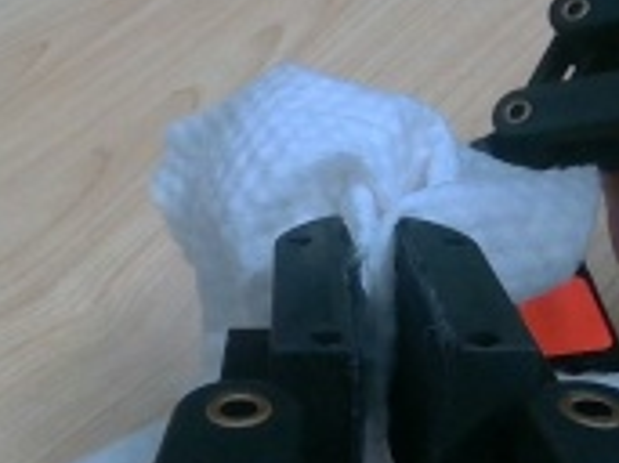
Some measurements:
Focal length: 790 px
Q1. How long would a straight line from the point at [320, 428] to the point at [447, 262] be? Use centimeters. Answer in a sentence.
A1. The real-world distance between the point at [320, 428] and the point at [447, 262] is approximately 2.7 cm.

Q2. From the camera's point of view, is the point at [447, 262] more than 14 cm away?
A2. No.

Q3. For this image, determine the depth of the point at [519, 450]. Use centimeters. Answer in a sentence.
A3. The depth of the point at [519, 450] is 7.2 cm.

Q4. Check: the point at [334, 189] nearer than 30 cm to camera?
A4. Yes.

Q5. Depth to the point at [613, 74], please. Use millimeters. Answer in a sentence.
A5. The point at [613, 74] sits 140 mm from the camera.

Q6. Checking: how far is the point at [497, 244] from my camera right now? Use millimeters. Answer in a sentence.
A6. Relative to the camera, the point at [497, 244] sits at a depth of 116 mm.

